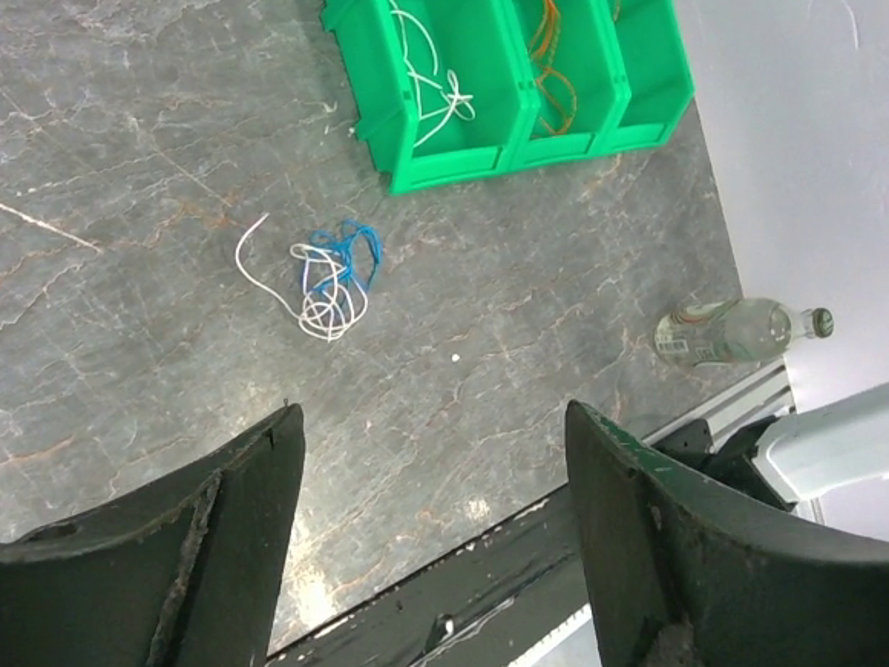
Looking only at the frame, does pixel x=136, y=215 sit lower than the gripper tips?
No.
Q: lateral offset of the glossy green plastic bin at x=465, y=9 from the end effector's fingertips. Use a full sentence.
With respect to the gripper tips, the lateral displacement of the glossy green plastic bin at x=465, y=9 is 2.4 centimetres to the right.
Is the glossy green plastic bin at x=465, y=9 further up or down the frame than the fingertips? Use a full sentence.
In the frame, the glossy green plastic bin at x=465, y=9 appears further up.
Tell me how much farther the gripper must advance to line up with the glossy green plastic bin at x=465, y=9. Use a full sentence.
For the fingertips to be even with the glossy green plastic bin at x=465, y=9, the arm must advance 43.6 centimetres.
